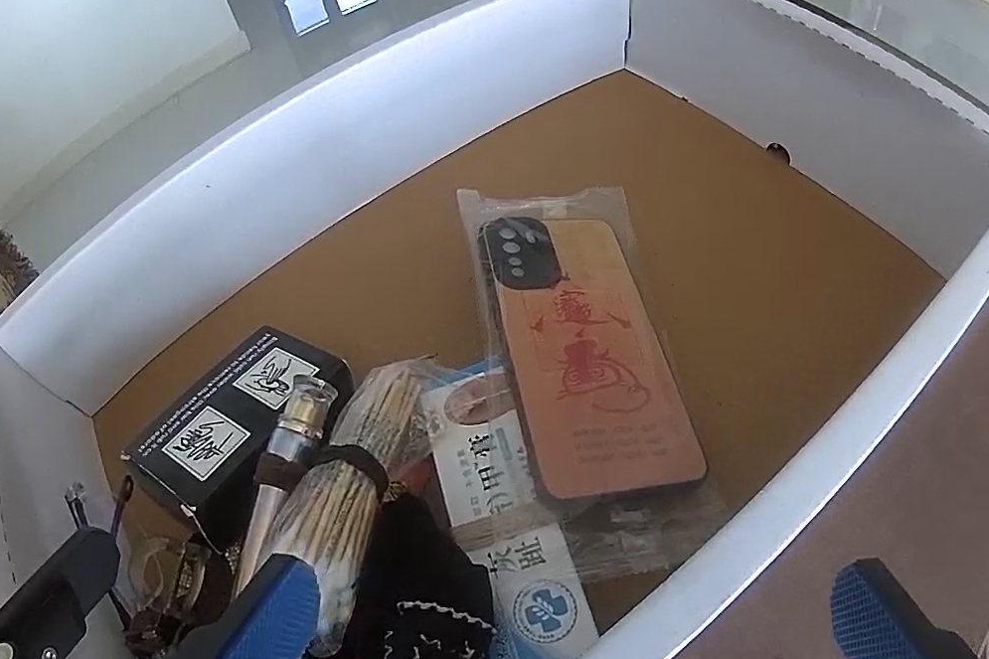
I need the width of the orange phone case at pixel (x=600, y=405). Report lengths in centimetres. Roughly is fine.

Looks like 6 cm.

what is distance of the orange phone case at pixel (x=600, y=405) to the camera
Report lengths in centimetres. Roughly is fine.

It's 23 cm away.

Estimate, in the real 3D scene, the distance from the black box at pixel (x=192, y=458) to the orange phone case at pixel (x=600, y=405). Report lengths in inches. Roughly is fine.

That's roughly 6 in.

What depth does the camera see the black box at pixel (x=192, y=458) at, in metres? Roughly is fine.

Close to 0.20 m.

